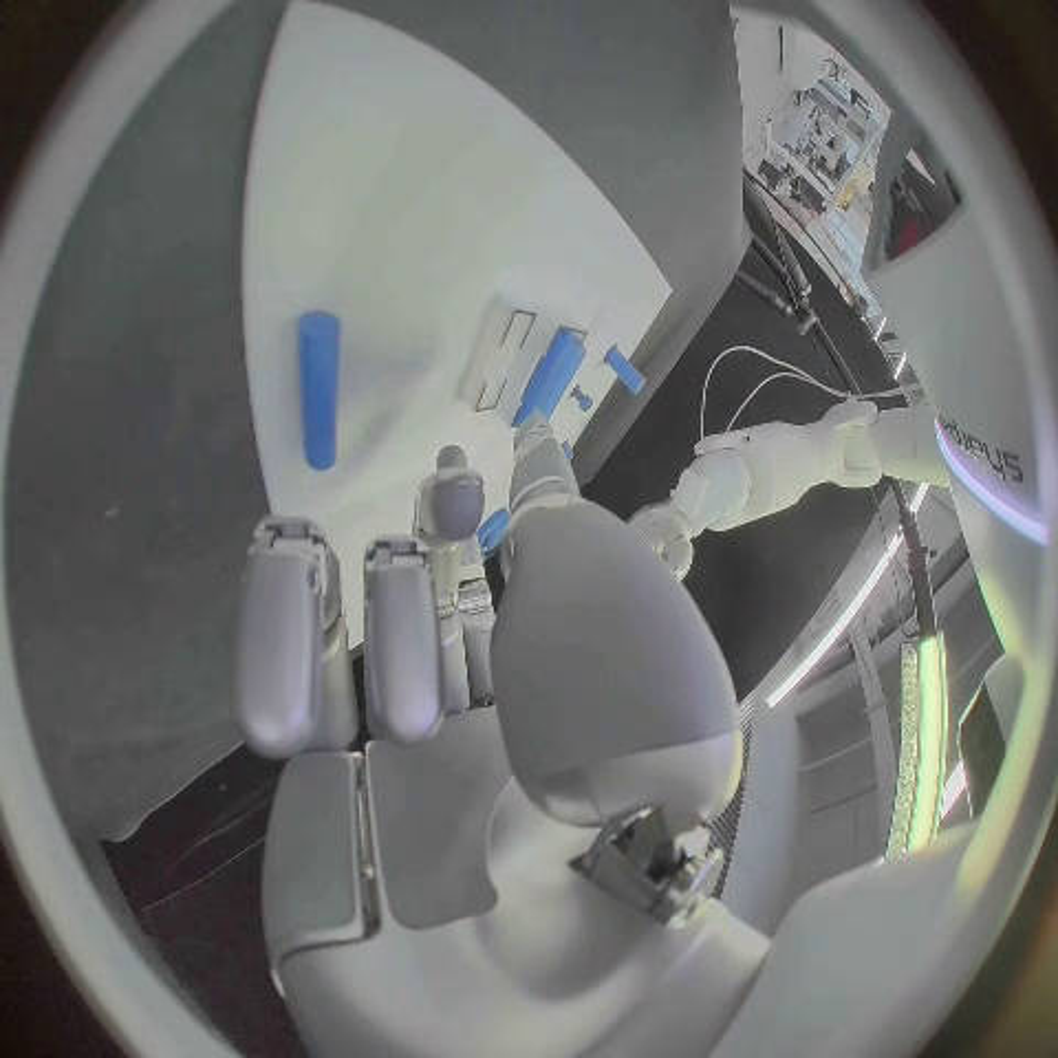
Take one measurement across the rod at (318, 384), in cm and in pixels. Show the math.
Actual span ≈ 4.9 cm
Opposite edges: (318, 311), (318, 470)
Span in the image = 470 − 311 = 159 px
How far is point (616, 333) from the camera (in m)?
0.258
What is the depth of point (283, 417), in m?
0.092
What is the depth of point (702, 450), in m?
0.389
